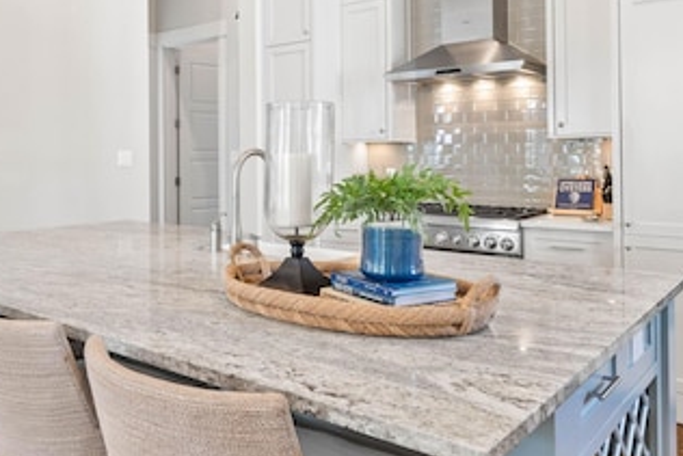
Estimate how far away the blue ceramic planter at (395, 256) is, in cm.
139.9
